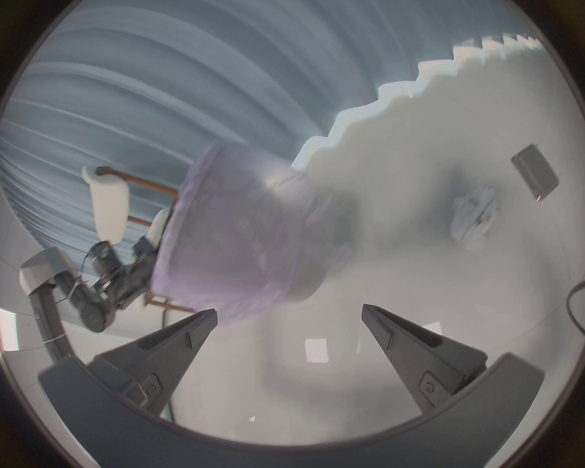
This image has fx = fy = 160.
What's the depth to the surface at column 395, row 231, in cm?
Close to 33.2 centimetres.
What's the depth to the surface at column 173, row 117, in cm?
Close to 42.5 centimetres.
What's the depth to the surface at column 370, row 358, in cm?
Close to 27.9 centimetres.
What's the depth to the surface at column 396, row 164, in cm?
Close to 36.2 centimetres.
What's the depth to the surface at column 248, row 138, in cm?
Close to 51.2 centimetres.
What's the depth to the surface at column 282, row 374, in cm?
Close to 42.4 centimetres.
